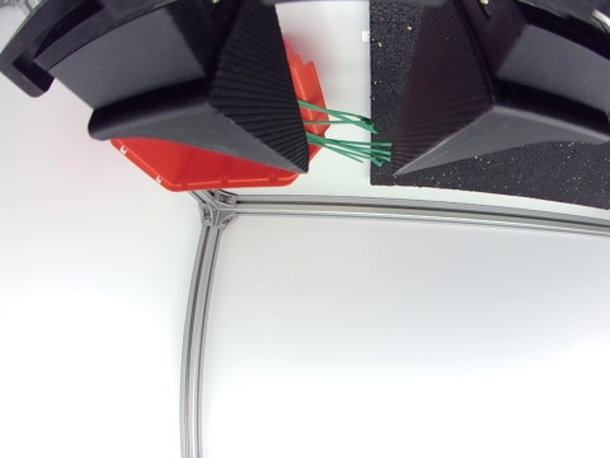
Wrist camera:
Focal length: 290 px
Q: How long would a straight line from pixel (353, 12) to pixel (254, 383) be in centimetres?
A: Just about 67.2 centimetres.
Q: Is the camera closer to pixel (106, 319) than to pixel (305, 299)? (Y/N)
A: Y
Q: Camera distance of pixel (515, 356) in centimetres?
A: Pixel (515, 356) sits about 46.4 centimetres away.
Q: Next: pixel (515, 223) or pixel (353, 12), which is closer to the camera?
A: pixel (353, 12)
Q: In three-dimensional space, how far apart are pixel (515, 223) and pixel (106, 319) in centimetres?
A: Close to 83.8 centimetres.
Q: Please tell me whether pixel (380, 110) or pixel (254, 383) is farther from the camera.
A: Looks like pixel (254, 383).
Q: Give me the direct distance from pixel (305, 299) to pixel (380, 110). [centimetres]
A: They're about 41.9 centimetres apart.
